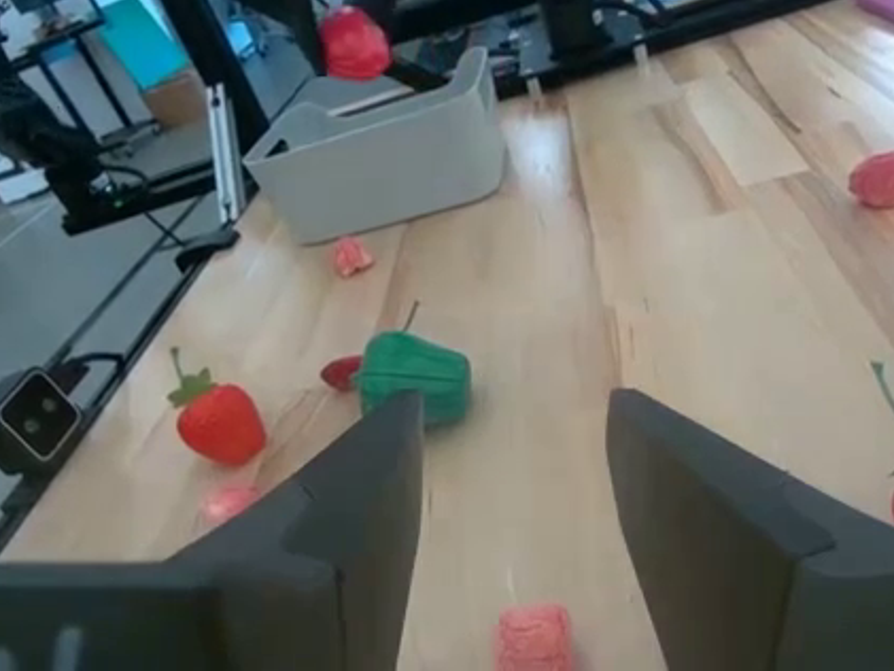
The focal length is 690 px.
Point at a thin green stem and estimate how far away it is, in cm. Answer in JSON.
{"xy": [878, 366], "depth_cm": 26.7}
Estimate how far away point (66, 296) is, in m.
3.21
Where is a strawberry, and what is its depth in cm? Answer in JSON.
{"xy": [221, 429], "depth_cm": 35.0}
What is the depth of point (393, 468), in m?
0.08
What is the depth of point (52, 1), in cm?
434.4
